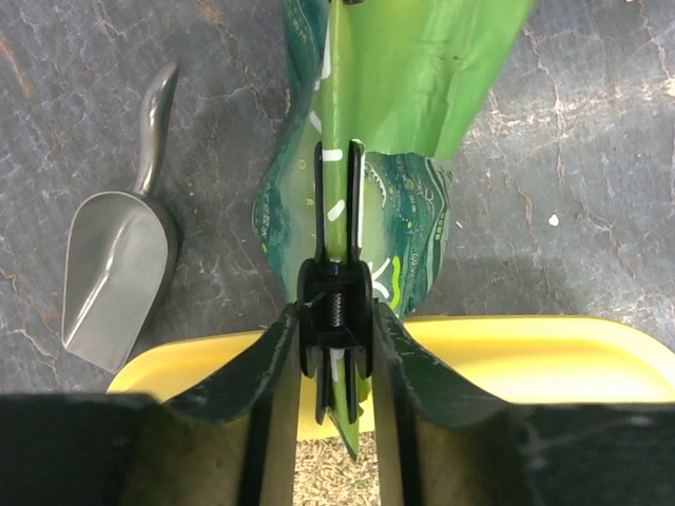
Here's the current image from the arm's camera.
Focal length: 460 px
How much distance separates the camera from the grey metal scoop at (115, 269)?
Relative to the camera, the grey metal scoop at (115, 269) sits at a depth of 0.370 meters.
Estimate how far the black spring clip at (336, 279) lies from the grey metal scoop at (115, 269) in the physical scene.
The segment joining the grey metal scoop at (115, 269) and the black spring clip at (336, 279) has a length of 0.293 meters.
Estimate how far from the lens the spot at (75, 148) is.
The scene depth at the spot at (75, 148) is 0.372 meters.
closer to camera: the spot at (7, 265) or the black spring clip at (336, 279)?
From the camera's viewpoint, the closer of the spot at (7, 265) and the black spring clip at (336, 279) is the black spring clip at (336, 279).
